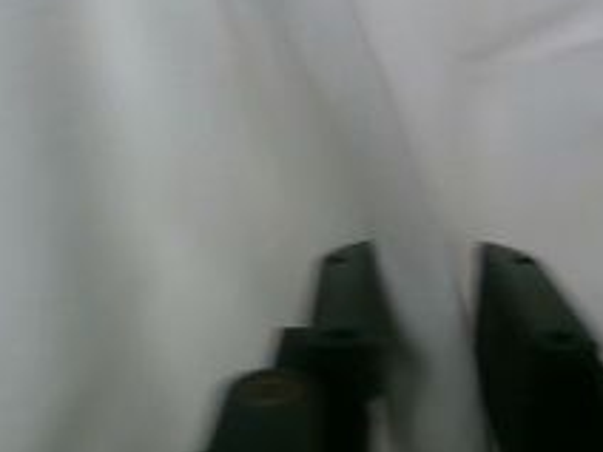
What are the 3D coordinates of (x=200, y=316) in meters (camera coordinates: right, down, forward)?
(-0.020, 0.019, 0.127)

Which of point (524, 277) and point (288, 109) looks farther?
point (288, 109)

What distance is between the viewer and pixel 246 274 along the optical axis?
5.22 inches

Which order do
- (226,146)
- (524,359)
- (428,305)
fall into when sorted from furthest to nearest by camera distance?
(226,146) → (428,305) → (524,359)

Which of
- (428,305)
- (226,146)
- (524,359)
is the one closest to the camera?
(524,359)

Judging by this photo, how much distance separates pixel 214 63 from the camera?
6.60 inches

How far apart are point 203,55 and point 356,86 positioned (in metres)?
0.042

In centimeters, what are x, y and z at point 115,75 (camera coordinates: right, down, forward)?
(-4.7, -3.8, 16.7)

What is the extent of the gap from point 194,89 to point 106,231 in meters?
0.047

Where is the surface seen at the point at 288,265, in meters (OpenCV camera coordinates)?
(-0.002, 0.009, 0.132)

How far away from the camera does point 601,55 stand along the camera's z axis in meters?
0.171

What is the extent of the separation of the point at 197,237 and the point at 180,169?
0.021 meters

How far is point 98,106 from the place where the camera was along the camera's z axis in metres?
0.161

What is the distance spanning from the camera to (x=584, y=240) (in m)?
0.142

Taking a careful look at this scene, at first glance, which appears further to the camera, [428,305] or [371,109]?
[371,109]

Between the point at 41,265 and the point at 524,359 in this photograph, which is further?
the point at 41,265

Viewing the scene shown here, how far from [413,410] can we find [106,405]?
58 millimetres

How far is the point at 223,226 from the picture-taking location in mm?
142

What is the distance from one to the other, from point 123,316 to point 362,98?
77mm

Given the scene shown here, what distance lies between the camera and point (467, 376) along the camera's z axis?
10.1cm

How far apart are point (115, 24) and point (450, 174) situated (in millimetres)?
97

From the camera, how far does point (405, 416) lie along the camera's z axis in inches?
3.84

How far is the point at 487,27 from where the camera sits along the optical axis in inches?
6.83
